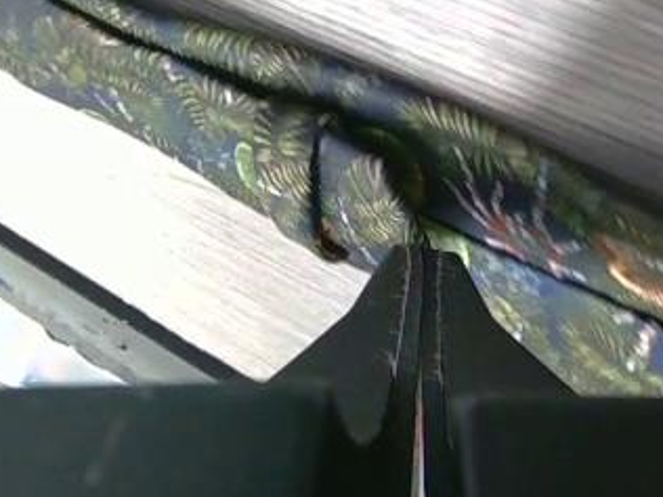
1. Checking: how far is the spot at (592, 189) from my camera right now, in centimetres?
13.1 cm
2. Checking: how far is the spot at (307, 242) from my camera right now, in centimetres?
18.3 cm
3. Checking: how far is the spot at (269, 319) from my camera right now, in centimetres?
29.1 cm
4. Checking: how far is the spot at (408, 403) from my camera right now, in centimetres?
8.1 cm
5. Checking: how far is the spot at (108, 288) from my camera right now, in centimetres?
39.3 cm
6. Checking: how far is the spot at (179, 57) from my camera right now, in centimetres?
17.6 cm
